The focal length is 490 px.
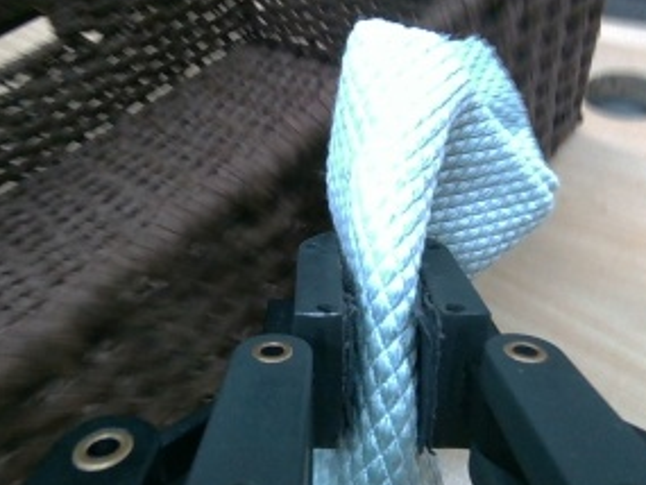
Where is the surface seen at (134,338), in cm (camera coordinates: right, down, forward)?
(-4.9, 2.5, 12.8)

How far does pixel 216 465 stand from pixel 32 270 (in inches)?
10.00

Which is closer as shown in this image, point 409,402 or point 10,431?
point 409,402

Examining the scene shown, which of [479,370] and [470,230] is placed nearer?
[479,370]

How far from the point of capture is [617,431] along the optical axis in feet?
0.178

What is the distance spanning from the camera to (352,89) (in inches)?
3.72

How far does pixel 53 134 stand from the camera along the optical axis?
0.319 metres

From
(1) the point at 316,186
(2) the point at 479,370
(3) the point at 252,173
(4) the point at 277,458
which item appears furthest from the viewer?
(1) the point at 316,186

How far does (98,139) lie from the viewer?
0.335 meters

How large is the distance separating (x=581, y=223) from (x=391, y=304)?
0.185m

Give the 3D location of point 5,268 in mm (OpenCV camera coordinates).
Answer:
(-171, 14, 265)

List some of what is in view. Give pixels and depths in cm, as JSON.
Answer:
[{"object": "pale diamond-weave cloth", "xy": [425, 141], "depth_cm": 8.9}, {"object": "basket wall", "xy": [75, 198], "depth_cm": 29.6}]

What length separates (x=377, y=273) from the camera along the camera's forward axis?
3.38 inches

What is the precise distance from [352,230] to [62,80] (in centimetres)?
29.6

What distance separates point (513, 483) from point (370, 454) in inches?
0.97

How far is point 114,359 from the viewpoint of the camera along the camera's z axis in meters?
0.127

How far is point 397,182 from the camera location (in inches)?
3.45

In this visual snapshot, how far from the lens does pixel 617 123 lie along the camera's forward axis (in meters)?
0.275
